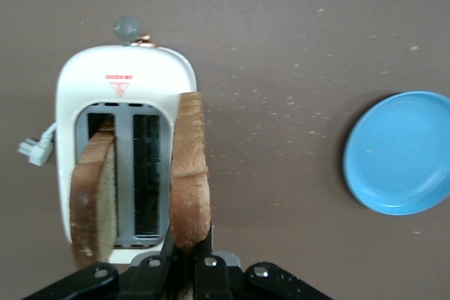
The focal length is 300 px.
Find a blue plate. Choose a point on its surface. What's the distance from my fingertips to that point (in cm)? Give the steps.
Where the fingertips would meet: pixel (189, 238), depth: about 16.4 cm
Blue plate: pixel (400, 155), depth: about 47.4 cm
Ahead = object depth - fingertip depth = 47.4 - 16.4 = 31.0 cm
Right of the fingertips: about 31.1 cm
Down from the fingertips: about -1.3 cm
Total distance = sqrt(ahead^2 + right^2 + down^2) = sqrt(31.0^2 + 31.1^2 + (-1.3)^2) = 43.9 cm
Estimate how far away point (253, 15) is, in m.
0.42
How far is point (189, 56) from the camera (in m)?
0.43
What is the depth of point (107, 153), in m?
0.26
